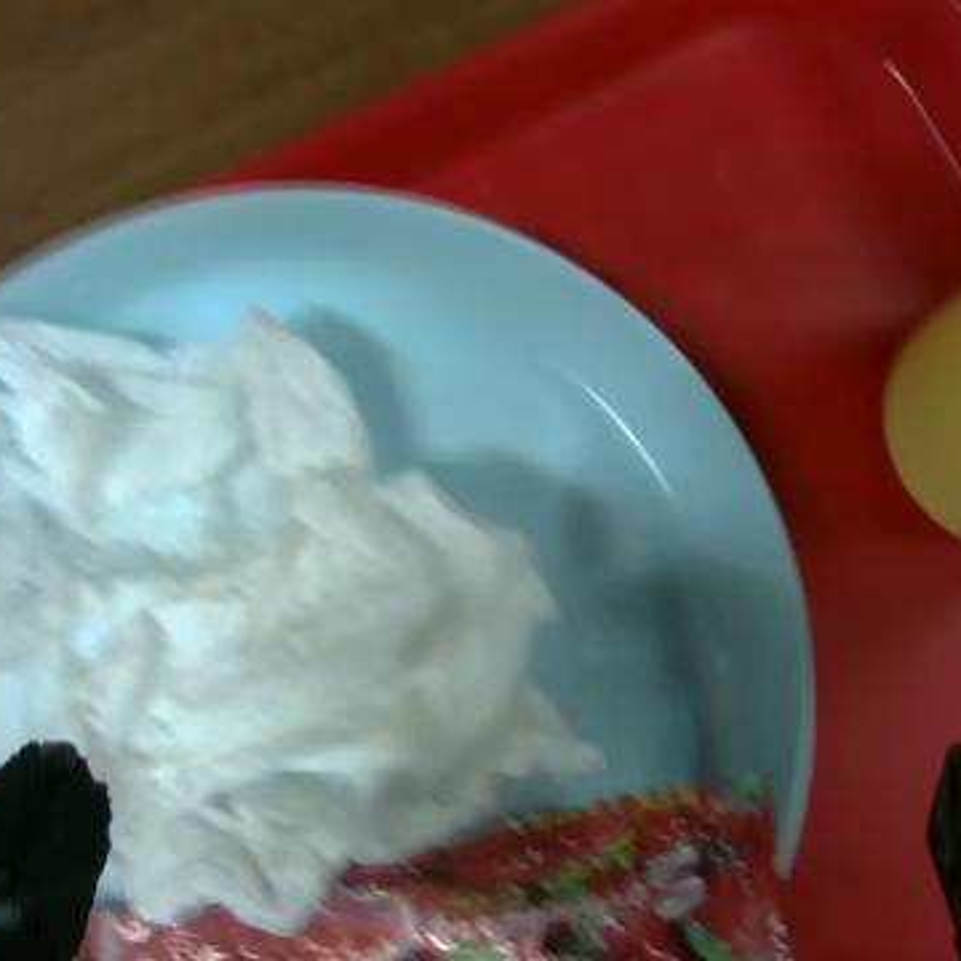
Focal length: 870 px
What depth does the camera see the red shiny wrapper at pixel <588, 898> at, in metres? Roughly 0.143 m
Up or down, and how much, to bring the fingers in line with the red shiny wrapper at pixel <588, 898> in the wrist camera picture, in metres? 0.053 m down
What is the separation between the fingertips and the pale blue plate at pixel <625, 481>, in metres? Roughly 0.096 m
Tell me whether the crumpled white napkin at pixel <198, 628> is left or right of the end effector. Left
